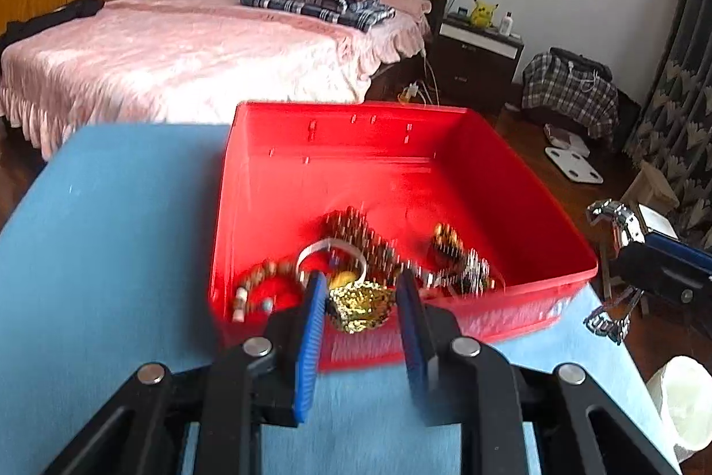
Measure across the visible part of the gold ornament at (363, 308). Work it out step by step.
True size: about 1.7 cm
Edge pixels: (357, 283), (368, 329)
Size in pixels = sqrt((368 - 357)^2 + (329 - 283)^2) = 47 px
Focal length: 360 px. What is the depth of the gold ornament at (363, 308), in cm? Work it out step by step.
Depth = focal length * true size / size in pixels = 360 * 1.7 / 47 = 13.0 cm
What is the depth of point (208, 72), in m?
0.654
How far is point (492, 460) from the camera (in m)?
0.044
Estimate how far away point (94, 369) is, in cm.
15.4
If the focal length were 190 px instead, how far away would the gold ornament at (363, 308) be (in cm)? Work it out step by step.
Depth = focal length * true size / size in pixels = 190 * 1.7 / 47 = 6.9 cm
